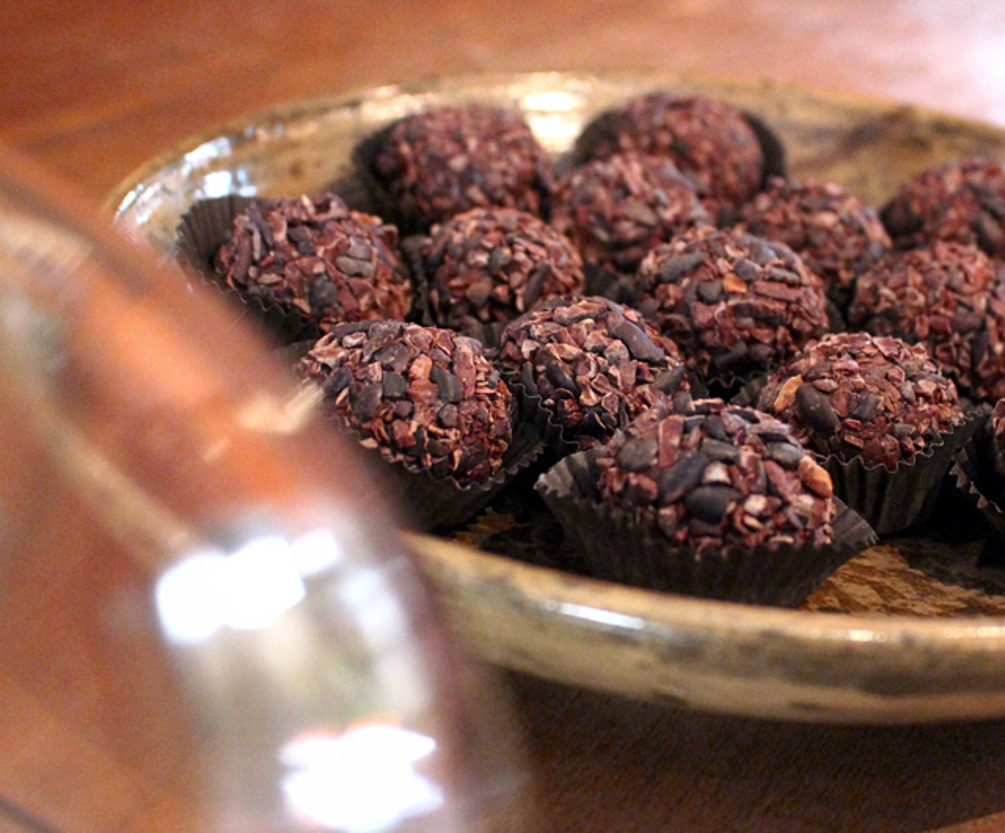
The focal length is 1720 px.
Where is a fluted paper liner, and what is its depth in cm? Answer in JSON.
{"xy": [687, 566], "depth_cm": 21.0}
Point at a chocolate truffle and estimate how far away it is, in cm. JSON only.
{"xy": [716, 478], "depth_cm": 21.1}
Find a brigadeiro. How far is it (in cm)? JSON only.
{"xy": [705, 506], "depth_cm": 21.0}
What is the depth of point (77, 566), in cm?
12.0
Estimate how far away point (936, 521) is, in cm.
24.9
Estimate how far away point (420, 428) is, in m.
0.23
